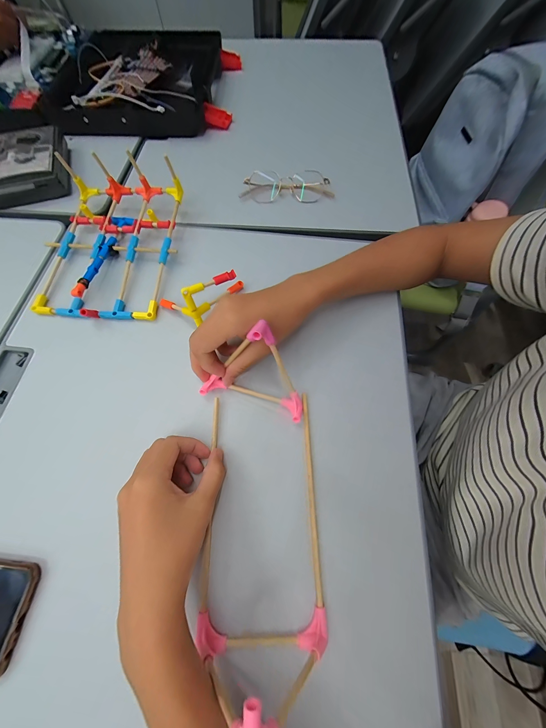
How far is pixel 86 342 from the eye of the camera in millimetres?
307

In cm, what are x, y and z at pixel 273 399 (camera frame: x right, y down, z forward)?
(0.0, 4.0, 27.1)

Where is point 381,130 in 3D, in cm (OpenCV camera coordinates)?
(23.0, -49.8, 51.5)

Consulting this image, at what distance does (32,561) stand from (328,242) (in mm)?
496

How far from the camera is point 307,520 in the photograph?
0.235 metres

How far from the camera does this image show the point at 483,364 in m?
1.022

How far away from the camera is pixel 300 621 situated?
0.660 feet

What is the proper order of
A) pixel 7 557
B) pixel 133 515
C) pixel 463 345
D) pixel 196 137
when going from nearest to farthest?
pixel 133 515 → pixel 7 557 → pixel 196 137 → pixel 463 345

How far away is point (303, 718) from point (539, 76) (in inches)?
32.02

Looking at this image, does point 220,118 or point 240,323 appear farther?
point 220,118

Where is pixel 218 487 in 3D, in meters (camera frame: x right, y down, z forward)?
(-0.047, 0.108, 0.211)

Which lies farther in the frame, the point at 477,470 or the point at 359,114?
the point at 359,114

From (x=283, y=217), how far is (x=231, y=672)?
0.917 m

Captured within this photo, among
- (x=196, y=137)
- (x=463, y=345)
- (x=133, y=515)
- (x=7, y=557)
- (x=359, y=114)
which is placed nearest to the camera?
(x=133, y=515)

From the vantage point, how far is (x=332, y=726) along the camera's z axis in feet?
0.597

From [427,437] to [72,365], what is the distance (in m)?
0.517

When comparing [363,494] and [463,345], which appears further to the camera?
[463,345]

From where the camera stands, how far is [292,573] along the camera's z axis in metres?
0.216

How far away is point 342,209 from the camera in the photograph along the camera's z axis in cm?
71.7

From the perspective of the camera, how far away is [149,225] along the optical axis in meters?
0.350

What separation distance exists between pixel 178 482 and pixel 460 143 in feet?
2.506

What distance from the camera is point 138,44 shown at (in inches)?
22.72

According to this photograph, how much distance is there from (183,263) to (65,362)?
19.9 centimetres
